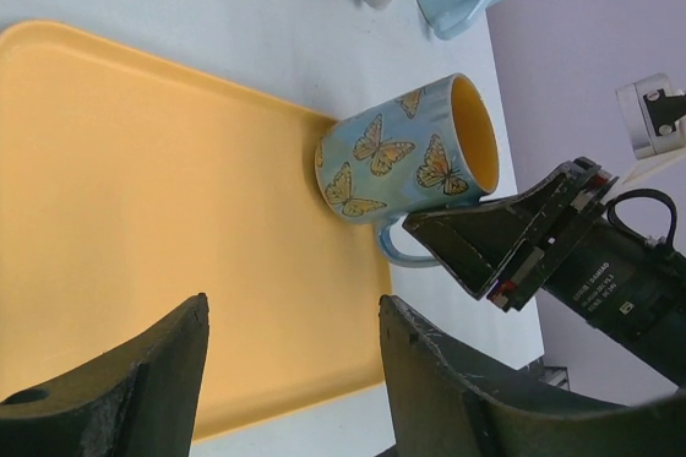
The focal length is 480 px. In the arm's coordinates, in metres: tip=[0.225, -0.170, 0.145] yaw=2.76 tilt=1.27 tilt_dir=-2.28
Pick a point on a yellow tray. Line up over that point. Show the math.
Yellow tray: at (153, 183)
Where the gripper would land: (102, 330)
Offset right in the image ≈ 0.022 m
Offset up in the image ≈ 0.085 m
Image right, in the arm's axes = (cos(yaw), sin(yaw)) = (cos(2.76), sin(2.76)) = (-0.928, 0.372)
Image up, in the arm's axes = (-sin(yaw), cos(yaw)) = (-0.372, -0.928)
Move = offset right × image right + offset up × image up = 0.022 × (-0.928, 0.372) + 0.085 × (-0.372, -0.928) = (-0.052, -0.071) m
New position = tip + move = (0.225, -0.170) + (-0.052, -0.071) = (0.173, -0.241) m
Length of the move = √((-0.052)² + (-0.071)²) = 0.088 m
Lined up already (within 0.02 m)? 0.088 ≥ 0.02, so no
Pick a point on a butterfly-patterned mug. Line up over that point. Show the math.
Butterfly-patterned mug: at (418, 152)
Where the gripper would land: (102, 330)
Offset right in the image ≈ 0.155 m
Offset up in the image ≈ 0.116 m
Image right, in the arm's axes = (cos(yaw), sin(yaw)) = (cos(2.76), sin(2.76)) = (-0.928, 0.372)
Image up, in the arm's axes = (-sin(yaw), cos(yaw)) = (-0.372, -0.928)
Move = offset right × image right + offset up × image up = 0.155 × (-0.928, 0.372) + 0.116 × (-0.372, -0.928) = (-0.187, -0.050) m
New position = tip + move = (0.225, -0.170) + (-0.187, -0.050) = (0.038, -0.220) m
Length of the move = √((-0.187)² + (-0.050)²) = 0.194 m
Lined up already (within 0.02 m)? 0.194 ≥ 0.02, so no
